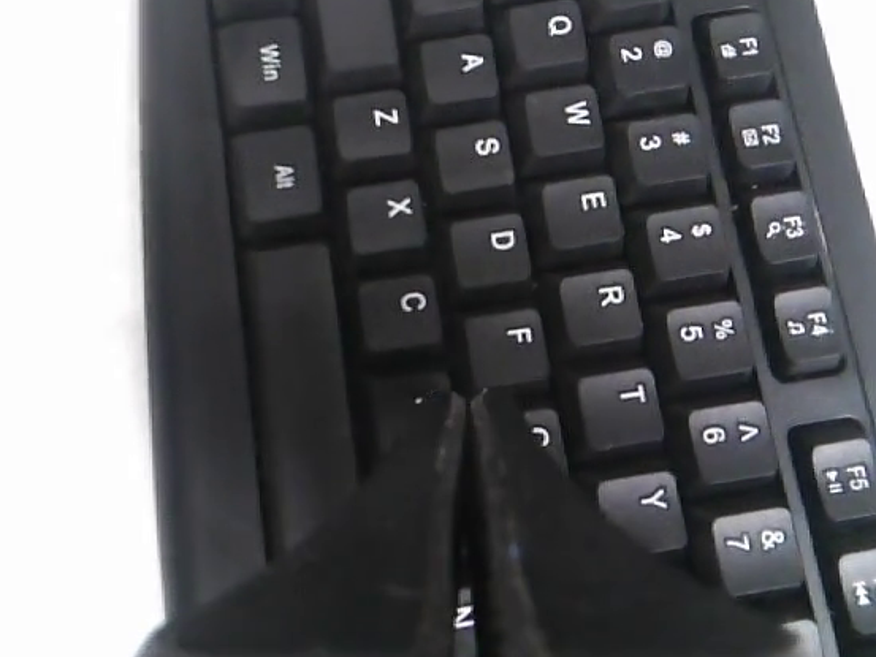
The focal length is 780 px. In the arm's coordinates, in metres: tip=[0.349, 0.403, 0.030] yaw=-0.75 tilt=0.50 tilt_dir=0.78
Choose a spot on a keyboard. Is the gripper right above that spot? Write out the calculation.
Keyboard: at (537, 159)
Where the gripper would land: (459, 474)
Offset right in the picture ≈ 0.014 m
Offset up in the picture ≈ 0.060 m
Picture right, in the arm's axes = (cos(yaw), sin(yaw)) = (cos(-0.75), sin(-0.75)) = (0.732, -0.682)
Picture up, in the arm's axes = (-sin(yaw), cos(yaw)) = (0.682, 0.732)
Move = offset right * picture right + offset up * picture up = 0.014 * (0.732, -0.682) + 0.060 * (0.682, 0.732) = (0.051, 0.034) m
Target = tip + move = (0.349, 0.403) + (0.051, 0.034) = (0.400, 0.437) m
Length of the move = sqrt(0.051^2 + 0.034^2) = 0.061 m
Lined up (within 0.02 m)? 0.061 >= 0.02, so no
